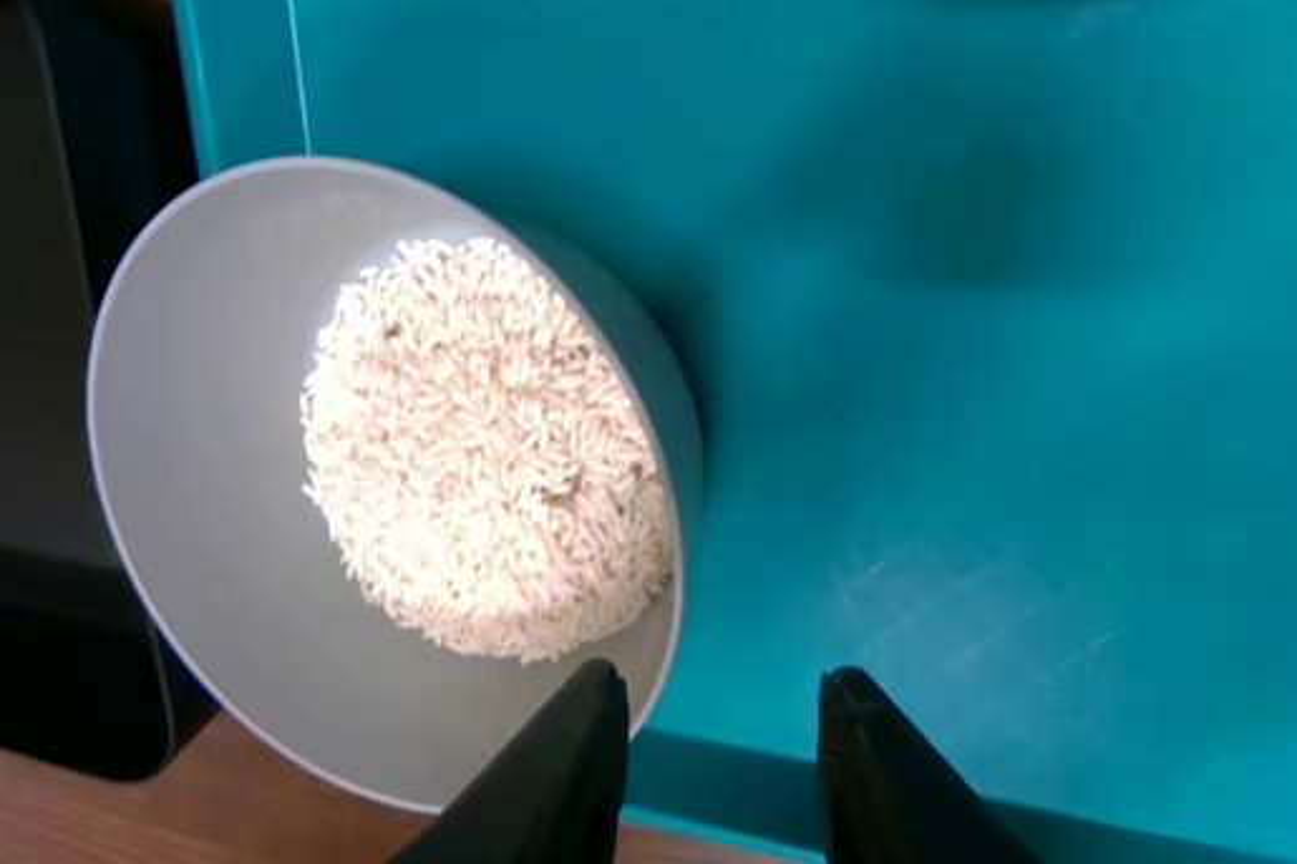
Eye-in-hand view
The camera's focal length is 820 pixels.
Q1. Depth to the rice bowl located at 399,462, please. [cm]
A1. 17.1cm.

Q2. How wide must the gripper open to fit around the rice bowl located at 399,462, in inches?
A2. 4.6in.

